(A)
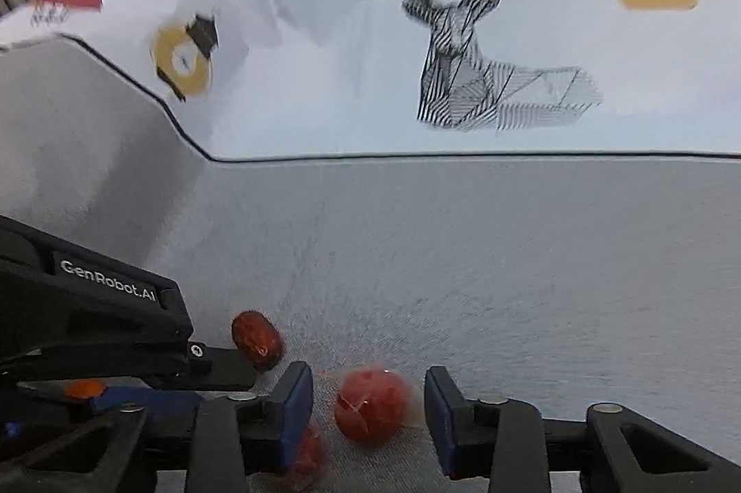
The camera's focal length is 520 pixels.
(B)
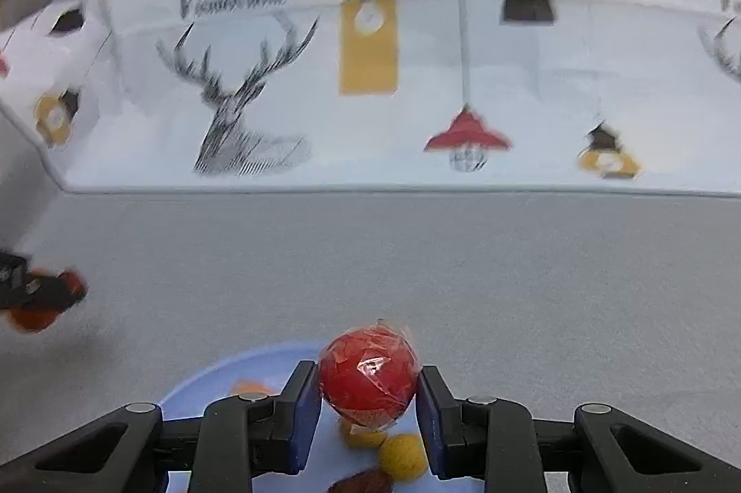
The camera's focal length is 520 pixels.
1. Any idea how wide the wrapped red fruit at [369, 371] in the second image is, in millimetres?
About 28 mm.
